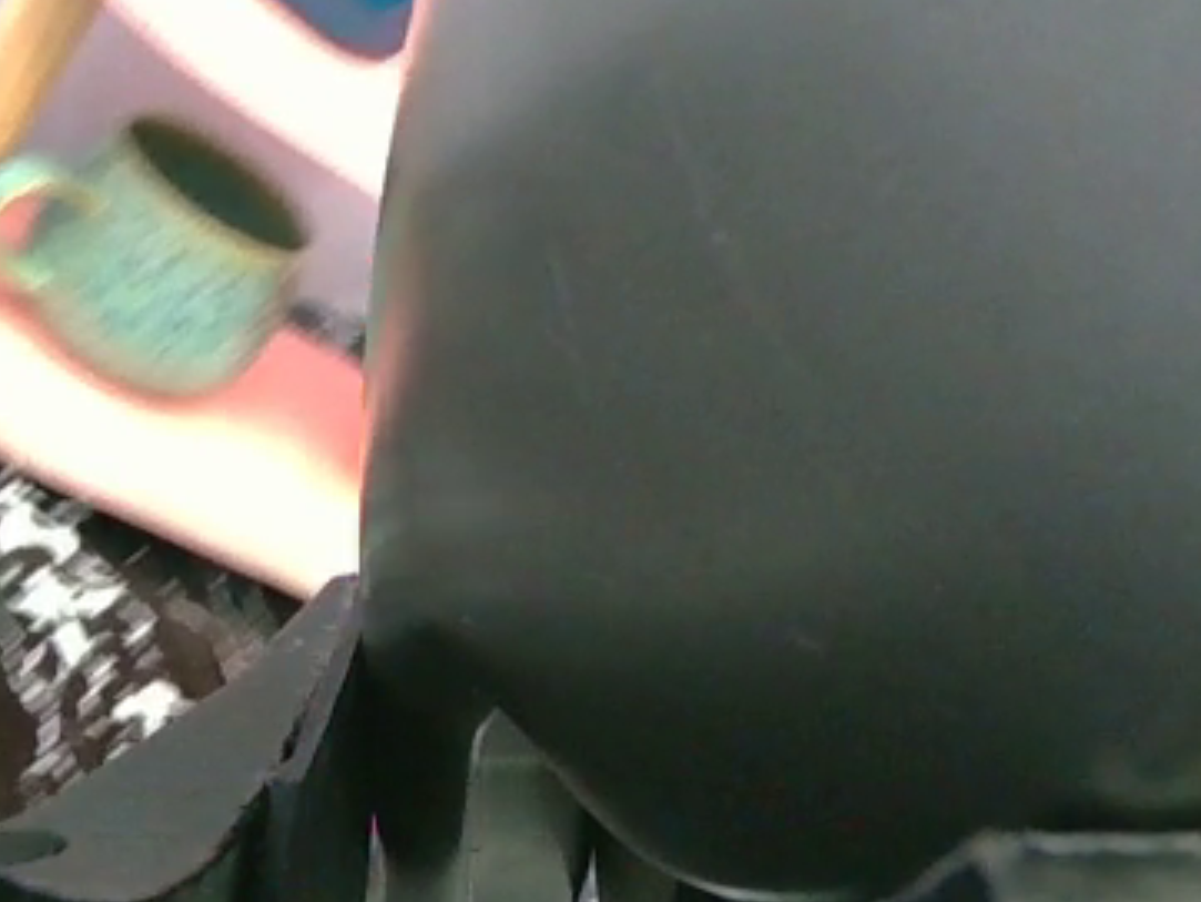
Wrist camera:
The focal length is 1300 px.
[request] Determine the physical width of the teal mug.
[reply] 101 mm.
